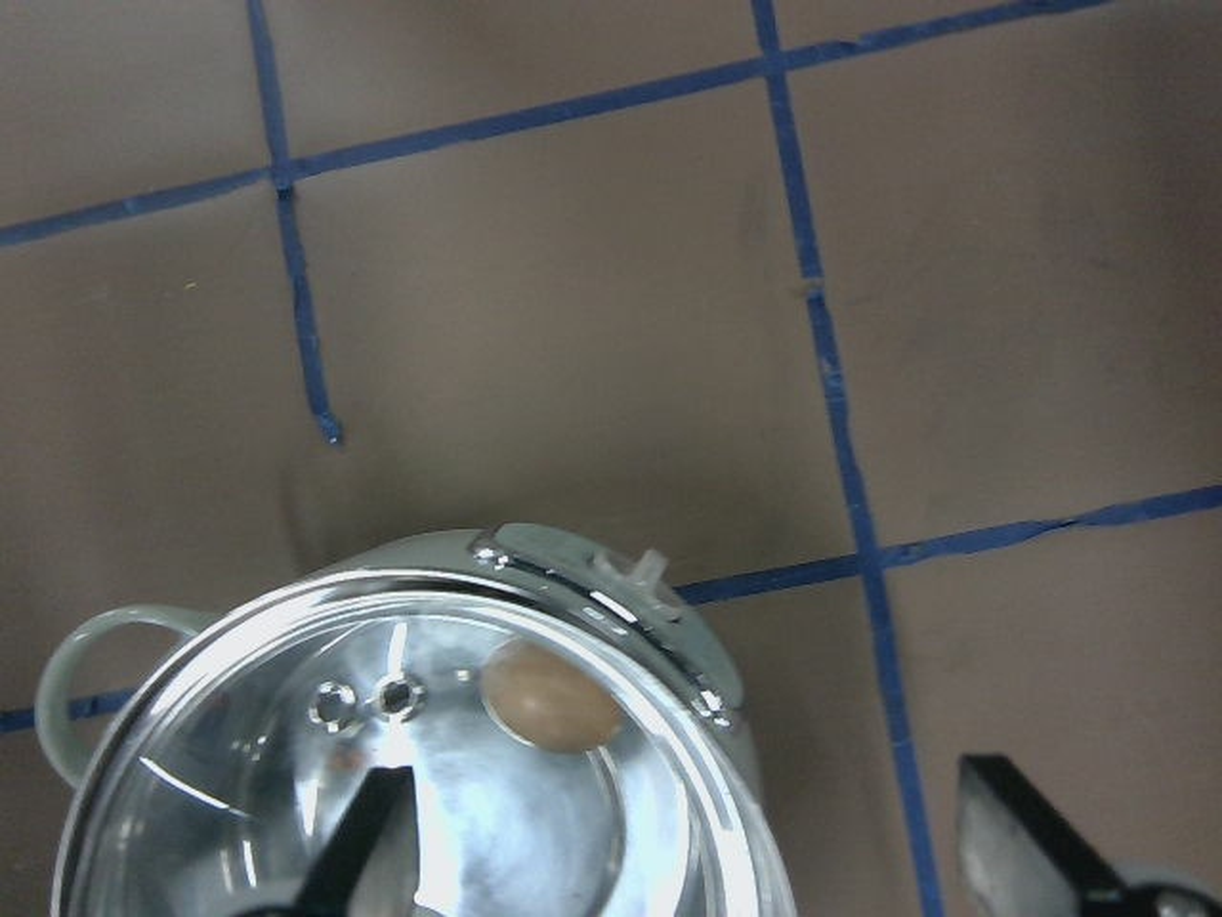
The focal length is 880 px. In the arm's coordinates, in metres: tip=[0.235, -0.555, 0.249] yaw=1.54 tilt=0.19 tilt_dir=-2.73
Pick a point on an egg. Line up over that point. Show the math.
Egg: pixel (550, 702)
Where the gripper would land: (688, 664)
Gap right in the image ≈ -0.053 m
Gap up in the image ≈ -0.019 m
Image right, in the arm's axes = (cos(yaw), sin(yaw)) = (cos(1.54), sin(1.54)) = (0.031, 1.000)
Image up, in the arm's axes = (-sin(yaw), cos(yaw)) = (-1.000, 0.031)
Move = gap right · image right + gap up · image up = -0.053 · (0.031, 1.000) + (-0.019) · (-1.000, 0.031) = (0.017, -0.054) m
New position = tip + move = (0.235, -0.555) + (0.017, -0.054) = (0.252, -0.609) m
Length of the move = √(0.017² + (-0.054)²) = 0.057 m
Lined up already (within 0.02 m)? 0.057 ≥ 0.02, so no
